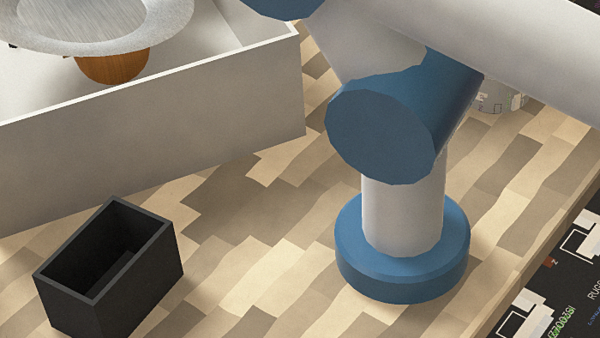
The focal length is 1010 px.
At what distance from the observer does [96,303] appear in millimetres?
749

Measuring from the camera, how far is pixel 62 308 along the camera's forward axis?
0.78 meters

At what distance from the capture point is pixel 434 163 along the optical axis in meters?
0.69

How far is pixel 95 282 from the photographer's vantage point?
0.84 m

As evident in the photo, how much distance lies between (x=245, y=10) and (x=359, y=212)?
0.27 m

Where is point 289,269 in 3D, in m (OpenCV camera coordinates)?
(-0.009, 0.085, 0.847)

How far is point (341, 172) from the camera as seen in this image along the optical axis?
92.6 cm

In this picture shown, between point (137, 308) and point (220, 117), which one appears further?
point (220, 117)

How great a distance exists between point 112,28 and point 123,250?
0.716 ft

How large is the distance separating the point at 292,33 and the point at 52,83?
0.956 ft

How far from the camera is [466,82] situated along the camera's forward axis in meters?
0.71

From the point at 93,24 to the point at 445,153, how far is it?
38.3cm

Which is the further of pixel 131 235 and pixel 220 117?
pixel 220 117

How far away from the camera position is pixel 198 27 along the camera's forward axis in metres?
1.09

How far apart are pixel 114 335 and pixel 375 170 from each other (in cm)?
24.5

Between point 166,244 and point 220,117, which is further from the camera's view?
point 220,117

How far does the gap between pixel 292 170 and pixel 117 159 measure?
0.16m

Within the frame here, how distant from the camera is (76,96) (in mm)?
1019

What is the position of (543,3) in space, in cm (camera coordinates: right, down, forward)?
(15.3, -10.5, 63.2)

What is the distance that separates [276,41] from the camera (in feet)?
2.87

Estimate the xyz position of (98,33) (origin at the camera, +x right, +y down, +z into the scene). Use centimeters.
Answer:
(-18.6, -12.5, 93.8)
